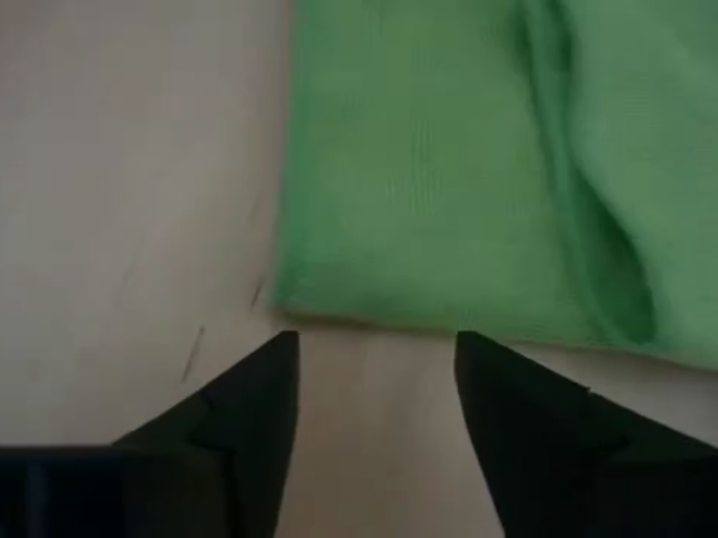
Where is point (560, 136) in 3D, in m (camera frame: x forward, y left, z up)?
(0.159, -0.065, 0.043)

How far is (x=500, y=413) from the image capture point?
8.3 centimetres

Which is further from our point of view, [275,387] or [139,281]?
[139,281]

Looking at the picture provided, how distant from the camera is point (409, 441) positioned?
0.126 m

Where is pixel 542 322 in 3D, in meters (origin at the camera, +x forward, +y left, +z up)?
(0.140, -0.052, -0.015)

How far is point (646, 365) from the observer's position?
14.7 centimetres

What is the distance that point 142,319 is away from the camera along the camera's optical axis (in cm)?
12.1

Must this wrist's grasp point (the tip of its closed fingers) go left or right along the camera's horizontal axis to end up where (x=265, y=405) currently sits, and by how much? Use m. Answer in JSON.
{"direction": "left", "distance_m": 0.020}

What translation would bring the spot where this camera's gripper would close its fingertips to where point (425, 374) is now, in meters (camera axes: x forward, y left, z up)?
(0.022, -0.012, -0.009)

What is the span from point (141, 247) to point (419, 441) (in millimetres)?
89

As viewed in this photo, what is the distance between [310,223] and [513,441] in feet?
0.262

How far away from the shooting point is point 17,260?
11.9cm

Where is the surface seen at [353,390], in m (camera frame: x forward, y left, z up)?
(0.127, 0.002, -0.032)

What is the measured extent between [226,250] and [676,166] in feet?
0.479

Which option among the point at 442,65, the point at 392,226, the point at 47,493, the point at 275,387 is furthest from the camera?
the point at 442,65

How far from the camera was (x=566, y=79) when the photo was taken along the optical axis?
166 millimetres

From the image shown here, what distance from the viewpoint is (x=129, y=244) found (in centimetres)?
12.6

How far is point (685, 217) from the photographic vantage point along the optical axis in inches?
6.08

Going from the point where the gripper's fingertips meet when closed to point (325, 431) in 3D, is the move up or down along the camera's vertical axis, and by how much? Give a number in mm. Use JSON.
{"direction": "down", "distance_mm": 21}

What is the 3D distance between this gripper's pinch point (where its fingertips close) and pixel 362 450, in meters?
0.029

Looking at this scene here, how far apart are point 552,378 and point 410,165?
3.36 inches

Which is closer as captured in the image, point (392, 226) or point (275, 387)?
point (275, 387)

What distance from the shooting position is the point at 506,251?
0.474ft

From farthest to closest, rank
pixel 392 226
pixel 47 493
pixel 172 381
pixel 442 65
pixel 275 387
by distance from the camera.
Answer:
pixel 442 65 > pixel 392 226 > pixel 172 381 > pixel 275 387 > pixel 47 493

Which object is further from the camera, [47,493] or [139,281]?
[139,281]

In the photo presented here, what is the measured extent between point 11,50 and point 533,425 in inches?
6.55

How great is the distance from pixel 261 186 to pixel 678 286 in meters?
0.126
